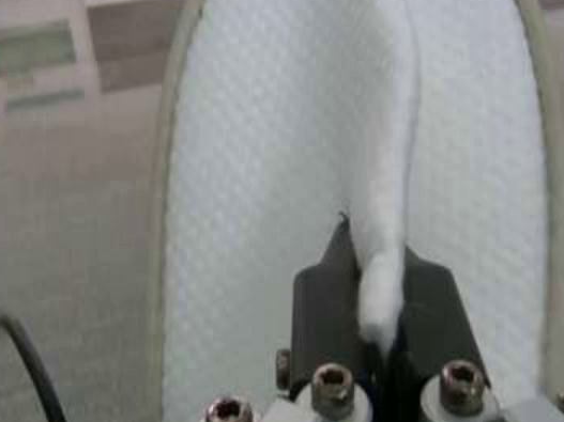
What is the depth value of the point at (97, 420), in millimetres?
Roughly 897 mm from the viewpoint.
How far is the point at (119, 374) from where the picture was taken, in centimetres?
Somewhere near 97.2 cm.
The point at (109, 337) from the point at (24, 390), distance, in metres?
roughly 0.172 m
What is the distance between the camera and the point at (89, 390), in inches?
Roughly 37.6 in from the viewpoint.
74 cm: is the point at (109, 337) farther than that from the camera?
yes
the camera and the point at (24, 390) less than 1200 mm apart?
yes
